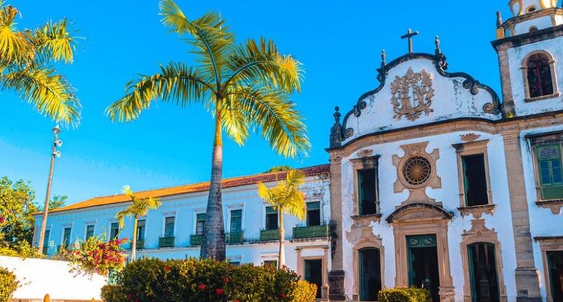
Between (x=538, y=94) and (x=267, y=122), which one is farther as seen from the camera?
(x=538, y=94)

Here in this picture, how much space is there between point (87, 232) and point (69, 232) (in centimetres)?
199

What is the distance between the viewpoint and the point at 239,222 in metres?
27.4

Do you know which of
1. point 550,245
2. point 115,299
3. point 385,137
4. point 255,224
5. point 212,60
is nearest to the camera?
point 115,299

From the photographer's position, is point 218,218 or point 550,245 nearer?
point 218,218

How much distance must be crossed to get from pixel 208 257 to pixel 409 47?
16483 mm

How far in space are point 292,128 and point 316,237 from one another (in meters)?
12.6

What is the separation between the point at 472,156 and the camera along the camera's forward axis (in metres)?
20.8

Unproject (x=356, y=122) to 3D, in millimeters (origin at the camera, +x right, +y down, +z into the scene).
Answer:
(3394, -1296, 23945)

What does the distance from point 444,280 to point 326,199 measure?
659 centimetres

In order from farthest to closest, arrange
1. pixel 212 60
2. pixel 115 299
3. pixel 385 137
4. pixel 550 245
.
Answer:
pixel 385 137, pixel 550 245, pixel 212 60, pixel 115 299

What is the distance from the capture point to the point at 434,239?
20.7 metres

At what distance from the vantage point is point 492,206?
1962 centimetres

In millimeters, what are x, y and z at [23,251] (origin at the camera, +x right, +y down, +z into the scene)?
(-10245, 3979, 21189)

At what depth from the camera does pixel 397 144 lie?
2227 cm

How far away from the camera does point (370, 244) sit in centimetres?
2196

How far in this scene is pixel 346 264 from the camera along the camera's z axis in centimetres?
2249

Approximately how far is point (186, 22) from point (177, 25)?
22 centimetres

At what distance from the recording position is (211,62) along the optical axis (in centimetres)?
1157

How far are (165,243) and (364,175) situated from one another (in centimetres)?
1276

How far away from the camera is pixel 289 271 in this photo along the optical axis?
32.6 feet

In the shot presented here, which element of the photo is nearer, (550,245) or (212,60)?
(212,60)

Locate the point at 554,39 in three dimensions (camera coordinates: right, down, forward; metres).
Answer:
(10.46, -4.26, 19.94)
